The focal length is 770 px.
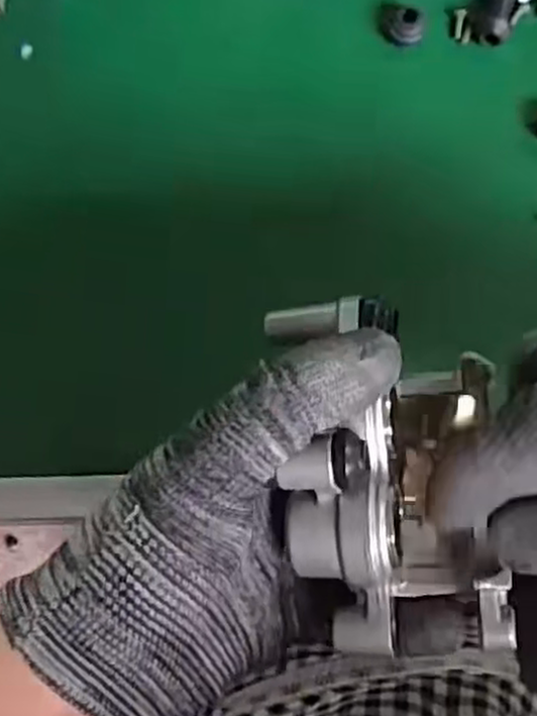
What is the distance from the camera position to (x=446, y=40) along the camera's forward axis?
365mm

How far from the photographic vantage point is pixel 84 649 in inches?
7.50

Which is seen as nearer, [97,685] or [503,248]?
[97,685]

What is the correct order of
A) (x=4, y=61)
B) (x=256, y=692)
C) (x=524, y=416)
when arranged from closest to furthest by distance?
(x=524, y=416)
(x=256, y=692)
(x=4, y=61)

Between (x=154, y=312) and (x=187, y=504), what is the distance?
0.758 feet

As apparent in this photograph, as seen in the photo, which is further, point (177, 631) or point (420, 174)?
point (420, 174)

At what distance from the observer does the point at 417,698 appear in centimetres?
26.8

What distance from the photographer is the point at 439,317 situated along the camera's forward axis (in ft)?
1.213

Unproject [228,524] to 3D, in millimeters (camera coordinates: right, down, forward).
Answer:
(-10, 42, 193)

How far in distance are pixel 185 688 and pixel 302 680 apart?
0.145 metres

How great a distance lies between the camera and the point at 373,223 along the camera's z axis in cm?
38.4

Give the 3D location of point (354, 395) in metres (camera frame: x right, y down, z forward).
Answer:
(0.023, 0.010, 0.202)

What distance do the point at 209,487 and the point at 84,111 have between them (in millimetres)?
264

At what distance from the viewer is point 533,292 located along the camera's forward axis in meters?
0.350

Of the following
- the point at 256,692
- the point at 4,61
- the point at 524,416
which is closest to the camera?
the point at 524,416

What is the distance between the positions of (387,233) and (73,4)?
18.7 cm

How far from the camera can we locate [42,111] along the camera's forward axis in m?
0.389

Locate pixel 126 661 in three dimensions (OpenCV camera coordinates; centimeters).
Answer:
(-3.6, 7.7, 19.3)

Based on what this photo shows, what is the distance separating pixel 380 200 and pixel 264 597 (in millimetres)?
225

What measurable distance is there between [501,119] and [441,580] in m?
0.226

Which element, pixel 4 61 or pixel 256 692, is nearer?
pixel 256 692

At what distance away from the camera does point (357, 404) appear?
0.662 ft

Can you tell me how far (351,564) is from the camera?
21.2 centimetres
